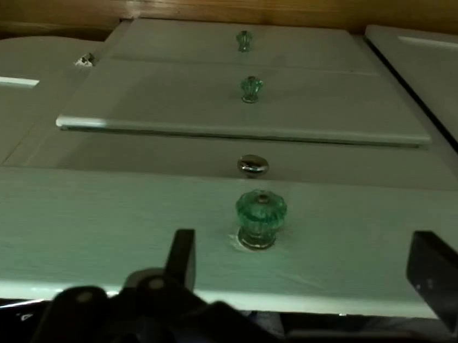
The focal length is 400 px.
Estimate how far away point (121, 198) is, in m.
0.272
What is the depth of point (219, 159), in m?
0.437
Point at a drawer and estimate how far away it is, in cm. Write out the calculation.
Location: (178, 41)
Endpoints: (121, 38), (361, 52)
Size in pixels = √((361 − 121)² + (52 − 38)²) = 240 px
Real size ≈ 44.0 cm
Distance from the camera = focal length × real size / size in pixels = 400 × 44.0 / 240 = 73.3 cm
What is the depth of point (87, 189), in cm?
27.7
